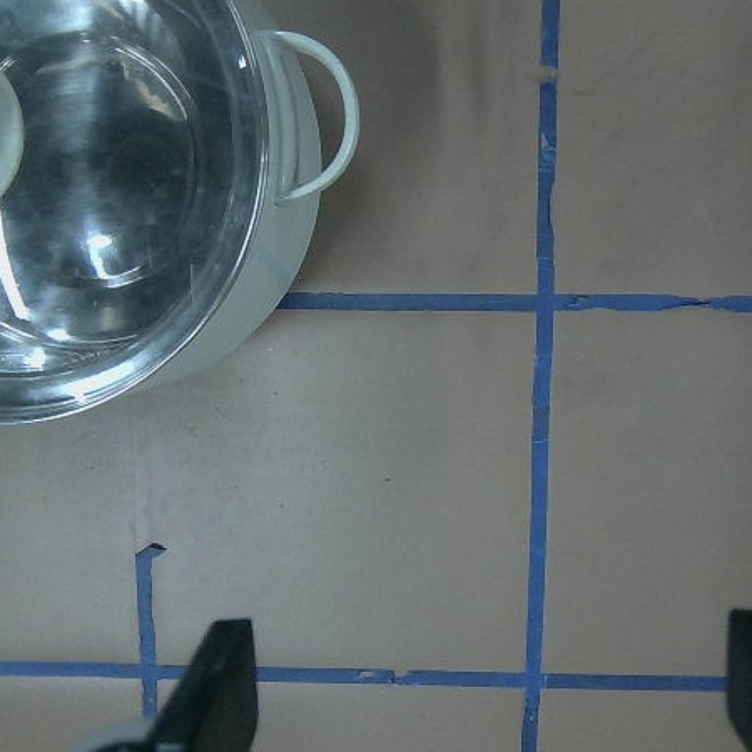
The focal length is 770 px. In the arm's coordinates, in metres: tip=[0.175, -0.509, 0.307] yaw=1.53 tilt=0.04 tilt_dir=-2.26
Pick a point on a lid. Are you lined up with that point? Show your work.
Lid: pixel (40, 299)
Spot straight below the gripper: (467, 413)
Offset right in the picture ~ -0.226 m
Offset up in the picture ~ 0.074 m
Picture right, in the arm's axes = (cos(yaw), sin(yaw)) = (cos(1.53), sin(1.53)) = (0.041, 0.999)
Picture up, in the arm's axes = (-sin(yaw), cos(yaw)) = (-0.999, 0.041)
Move = offset right * picture right + offset up * picture up = -0.226 * (0.041, 0.999) + 0.074 * (-0.999, 0.041) = (-0.083, -0.223) m
Goal = tip + move = (0.175, -0.509) + (-0.083, -0.223) = (0.092, -0.732) m
Length of the move = sqrt((-0.083)**2 + (-0.223)**2) = 0.238 m
Lined up (within 0.02 m)? 0.238 >= 0.02, so no
